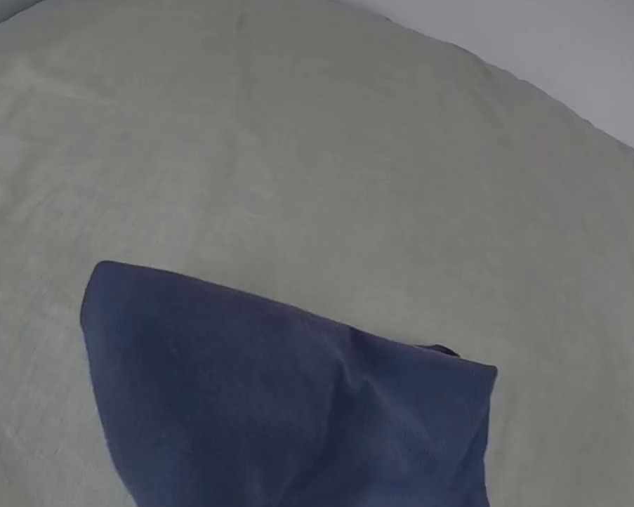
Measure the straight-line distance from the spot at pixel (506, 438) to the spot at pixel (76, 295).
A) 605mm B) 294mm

B) 294mm

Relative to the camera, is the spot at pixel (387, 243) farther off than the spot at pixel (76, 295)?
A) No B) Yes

B) Yes

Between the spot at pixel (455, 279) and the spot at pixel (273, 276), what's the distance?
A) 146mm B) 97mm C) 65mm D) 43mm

A) 146mm

